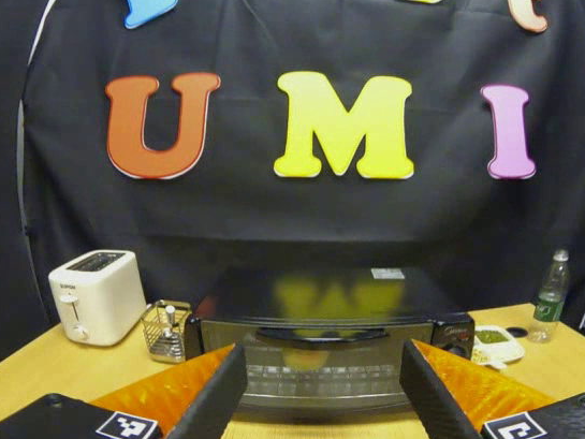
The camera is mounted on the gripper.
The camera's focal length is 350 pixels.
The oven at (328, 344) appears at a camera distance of 0.31 m.
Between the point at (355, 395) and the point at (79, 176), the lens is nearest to the point at (355, 395).
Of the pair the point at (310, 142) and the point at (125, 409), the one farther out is the point at (310, 142).
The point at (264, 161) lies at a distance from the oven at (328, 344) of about 0.52 m.
